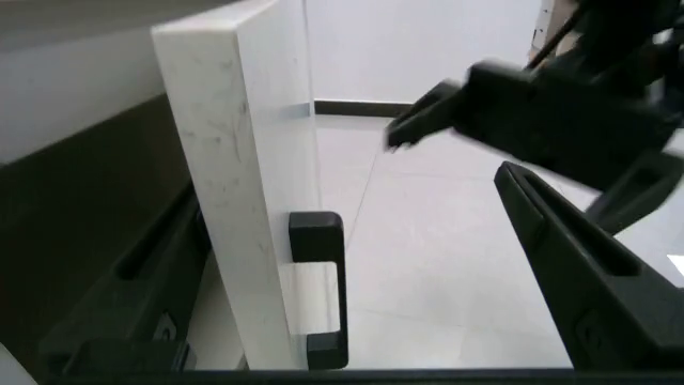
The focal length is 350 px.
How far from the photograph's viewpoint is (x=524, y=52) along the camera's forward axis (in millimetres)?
1757

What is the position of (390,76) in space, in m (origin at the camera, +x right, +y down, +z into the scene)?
(0.279, -0.661, 1.903)

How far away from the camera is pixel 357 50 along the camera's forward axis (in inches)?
71.98

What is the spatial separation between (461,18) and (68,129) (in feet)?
6.258

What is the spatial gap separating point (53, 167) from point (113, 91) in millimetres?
59

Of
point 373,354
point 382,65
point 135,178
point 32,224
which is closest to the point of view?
point 32,224

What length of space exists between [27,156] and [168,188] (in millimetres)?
100

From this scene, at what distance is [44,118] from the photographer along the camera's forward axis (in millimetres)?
169

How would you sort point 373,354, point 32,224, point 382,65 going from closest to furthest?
point 32,224
point 373,354
point 382,65

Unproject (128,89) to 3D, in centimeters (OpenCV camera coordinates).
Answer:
(-13.2, -6.7, 21.6)

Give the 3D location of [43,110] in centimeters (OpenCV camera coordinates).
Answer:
(-14.4, -4.2, 16.8)

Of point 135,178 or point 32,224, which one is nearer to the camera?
point 32,224

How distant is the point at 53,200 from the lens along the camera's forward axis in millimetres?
174

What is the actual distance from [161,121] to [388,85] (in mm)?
1787

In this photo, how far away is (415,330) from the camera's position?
0.672m

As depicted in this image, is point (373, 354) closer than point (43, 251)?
No

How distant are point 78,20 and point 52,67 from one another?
0.028m

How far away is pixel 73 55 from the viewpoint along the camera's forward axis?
0.582 ft

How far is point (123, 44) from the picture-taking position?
207 mm

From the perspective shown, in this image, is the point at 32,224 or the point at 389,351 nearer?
the point at 32,224

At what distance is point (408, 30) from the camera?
5.808 ft

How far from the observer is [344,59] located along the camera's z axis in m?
1.847

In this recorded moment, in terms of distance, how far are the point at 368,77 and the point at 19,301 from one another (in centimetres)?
188.4
